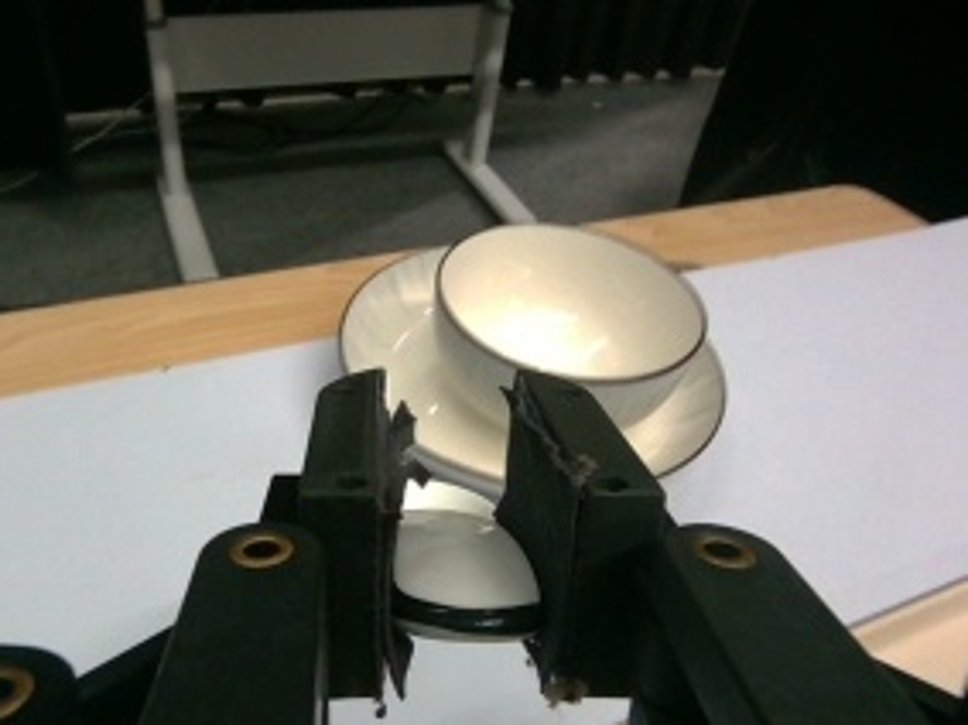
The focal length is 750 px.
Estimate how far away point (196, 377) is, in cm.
36.8
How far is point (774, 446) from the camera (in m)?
0.361
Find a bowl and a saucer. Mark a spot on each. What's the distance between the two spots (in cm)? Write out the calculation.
Bowl: pixel (562, 302), depth: about 36.1 cm
Saucer: pixel (388, 330), depth: about 37.9 cm
Difference across the image: about 8.5 cm
Depth difference = 37.9 - 36.1 = 1.8 cm
Straight-line distance = sqrt(difference across the image^2 + depth difference^2) = sqrt(8.5^2 + 1.8^2) = 8.7 cm
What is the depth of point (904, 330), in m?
0.441
